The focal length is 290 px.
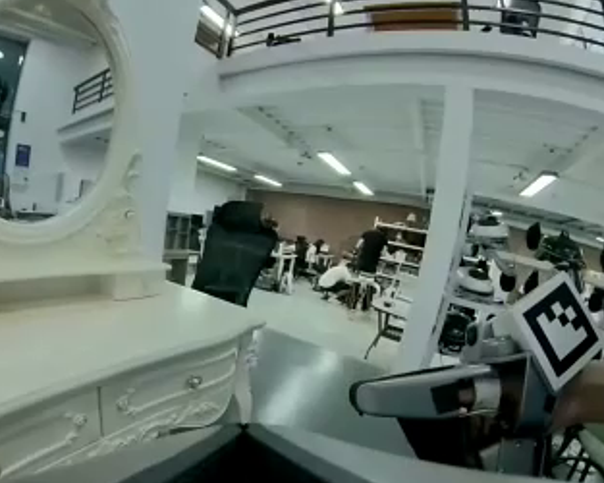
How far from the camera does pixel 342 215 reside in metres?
5.595

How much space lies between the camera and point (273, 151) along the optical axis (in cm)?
479.4

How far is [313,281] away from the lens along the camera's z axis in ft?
18.494

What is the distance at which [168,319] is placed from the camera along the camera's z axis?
598mm

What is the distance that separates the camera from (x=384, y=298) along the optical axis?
347.1 centimetres

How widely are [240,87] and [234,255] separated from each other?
232.0cm

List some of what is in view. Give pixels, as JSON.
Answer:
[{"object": "oval mirror", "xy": [20, 120]}]

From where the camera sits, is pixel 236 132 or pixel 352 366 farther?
pixel 236 132

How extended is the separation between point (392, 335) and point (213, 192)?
3592 mm

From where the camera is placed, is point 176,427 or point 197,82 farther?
point 197,82

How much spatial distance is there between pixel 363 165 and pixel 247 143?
1925 millimetres

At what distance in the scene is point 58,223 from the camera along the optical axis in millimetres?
563

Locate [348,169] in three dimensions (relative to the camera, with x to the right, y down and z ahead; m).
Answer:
(0.800, -1.238, 5.086)

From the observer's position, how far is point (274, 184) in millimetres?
5252

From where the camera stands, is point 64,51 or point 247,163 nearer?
point 64,51

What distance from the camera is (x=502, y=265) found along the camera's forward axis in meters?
2.307

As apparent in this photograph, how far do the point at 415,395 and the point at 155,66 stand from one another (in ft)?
3.336

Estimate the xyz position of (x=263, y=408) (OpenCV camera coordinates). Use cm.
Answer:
(-19.8, 97.6, 151.7)
